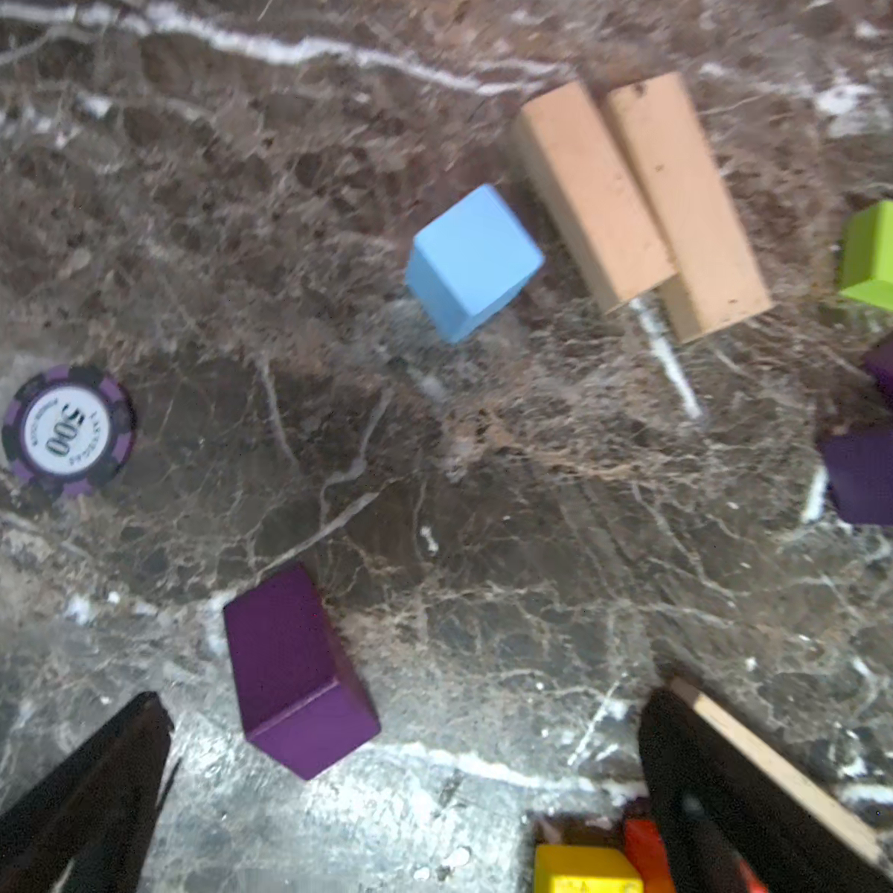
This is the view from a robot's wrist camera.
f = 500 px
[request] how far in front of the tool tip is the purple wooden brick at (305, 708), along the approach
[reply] 2.7 cm
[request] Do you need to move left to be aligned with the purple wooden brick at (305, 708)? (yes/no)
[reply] Yes
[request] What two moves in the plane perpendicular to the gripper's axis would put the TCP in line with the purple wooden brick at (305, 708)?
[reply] Left: 2.6 cm, down: 3.5 cm
